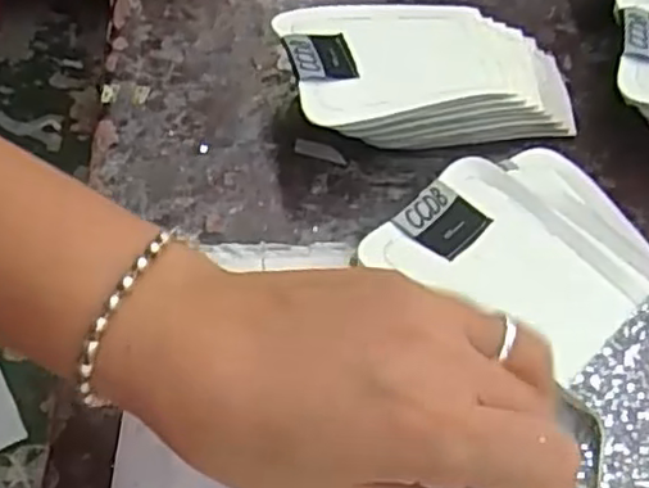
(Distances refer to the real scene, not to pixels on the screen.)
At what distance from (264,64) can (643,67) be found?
0.198m

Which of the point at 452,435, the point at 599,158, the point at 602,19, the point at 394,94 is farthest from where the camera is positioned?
the point at 602,19

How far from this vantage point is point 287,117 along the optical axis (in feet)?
1.455

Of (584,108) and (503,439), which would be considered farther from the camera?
(584,108)

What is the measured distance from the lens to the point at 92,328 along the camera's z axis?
23.2 centimetres

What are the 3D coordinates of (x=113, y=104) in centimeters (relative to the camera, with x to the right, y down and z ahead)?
(-11.2, -7.4, 43.6)

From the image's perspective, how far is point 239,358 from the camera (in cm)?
23.0

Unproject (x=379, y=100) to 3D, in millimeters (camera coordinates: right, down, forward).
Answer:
(26, -68, 397)

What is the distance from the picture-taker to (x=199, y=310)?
0.243m

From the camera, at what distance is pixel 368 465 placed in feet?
0.729

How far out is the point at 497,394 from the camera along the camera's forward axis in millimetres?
234

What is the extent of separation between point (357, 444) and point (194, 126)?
251 millimetres

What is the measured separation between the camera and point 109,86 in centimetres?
44.2

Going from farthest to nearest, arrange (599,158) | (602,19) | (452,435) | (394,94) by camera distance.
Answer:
(602,19), (599,158), (394,94), (452,435)

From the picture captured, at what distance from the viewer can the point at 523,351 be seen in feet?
0.828

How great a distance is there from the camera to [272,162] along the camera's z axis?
42.5 centimetres

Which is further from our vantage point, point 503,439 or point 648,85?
point 648,85

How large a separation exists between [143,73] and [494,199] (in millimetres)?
206

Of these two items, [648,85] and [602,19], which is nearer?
[648,85]

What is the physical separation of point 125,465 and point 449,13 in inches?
11.30

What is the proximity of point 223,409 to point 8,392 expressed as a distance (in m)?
0.946

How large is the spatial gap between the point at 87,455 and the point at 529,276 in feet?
0.625

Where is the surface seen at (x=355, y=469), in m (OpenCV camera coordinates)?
(0.008, 0.061, 0.223)
